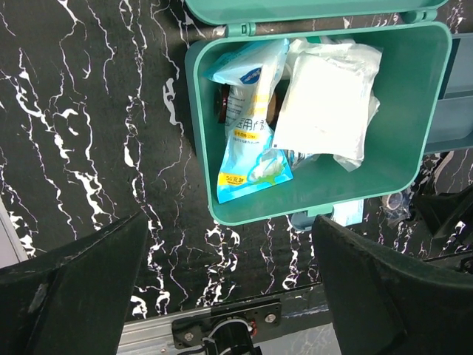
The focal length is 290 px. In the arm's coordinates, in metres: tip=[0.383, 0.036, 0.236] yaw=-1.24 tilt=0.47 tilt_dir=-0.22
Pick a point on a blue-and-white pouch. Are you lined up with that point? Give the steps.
Blue-and-white pouch: at (251, 126)
Where the gripper would land: (198, 150)
Gap right in the picture ≈ 0.053 m
Gap up in the picture ≈ 0.008 m
Picture right, in the arm's axes = (cos(yaw), sin(yaw)) = (cos(-1.24), sin(-1.24)) = (0.325, -0.946)
Picture up, in the arm's axes = (-sin(yaw), cos(yaw)) = (0.946, 0.325)
Move = gap right × picture right + gap up × picture up = 0.053 × (0.325, -0.946) + 0.008 × (0.946, 0.325) = (0.025, -0.048) m
Target = tip + move = (0.383, 0.036) + (0.025, -0.048) = (0.408, -0.012) m
Length of the move = √(0.025² + (-0.048)²) = 0.054 m
Lined up (within 0.02 m)? 0.054 ≥ 0.02, so no
